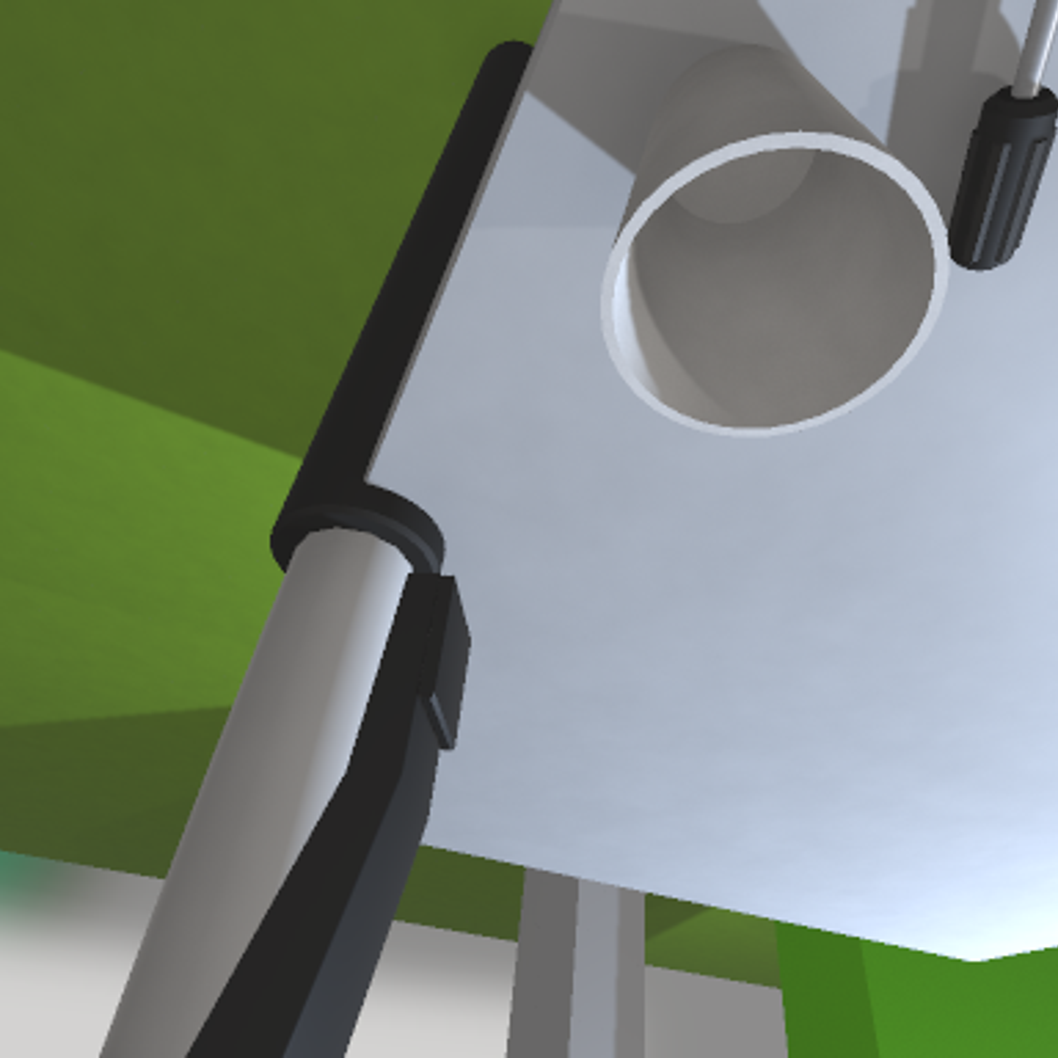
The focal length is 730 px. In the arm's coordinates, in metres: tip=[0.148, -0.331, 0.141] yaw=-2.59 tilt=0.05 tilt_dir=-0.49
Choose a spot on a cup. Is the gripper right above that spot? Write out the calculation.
Cup: pixel (767, 254)
Spot straight below the gripper: (713, 119)
Gap right in the image ≈ 0.020 m
Gap up in the image ≈ -0.034 m
Image right, in the arm's axes = (cos(yaw), sin(yaw)) = (cos(-2.59), sin(-2.59)) = (-0.852, -0.524)
Image up, in the arm's axes = (-sin(yaw), cos(yaw)) = (0.524, -0.852)
Move = gap right × image right + gap up × image up = 0.020 × (-0.852, -0.524) + (-0.034) × (0.524, -0.852) = (-0.035, 0.018) m
Goal = tip + move = (0.148, -0.331) + (-0.035, 0.018) = (0.113, -0.313) m
Distance to move = √((-0.035)² + 0.018²) = 0.039 m
Lined up (within 0.02 m)? 0.039 ≥ 0.02, so no
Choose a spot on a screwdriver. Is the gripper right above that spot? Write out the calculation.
Screwdriver: pixel (1007, 155)
Spot straight below the gripper: (713, 119)
Gap right in the image ≈ 0.086 m
Gap up in the image ≈ -0.004 m
Image right, in the arm's axes = (cos(yaw), sin(yaw)) = (cos(-2.59), sin(-2.59)) = (-0.852, -0.524)
Image up, in the arm's axes = (-sin(yaw), cos(yaw)) = (0.524, -0.852)
Move = gap right × image right + gap up × image up = 0.086 × (-0.852, -0.524) + (-0.004) × (0.524, -0.852) = (-0.075, -0.042) m
Goal = tip + move = (0.148, -0.331) + (-0.075, -0.042) = (0.073, -0.373) m
Distance to move = √((-0.075)² + (-0.042)²) = 0.086 m
Lined up (within 0.02 m)? 0.086 ≥ 0.02, so no
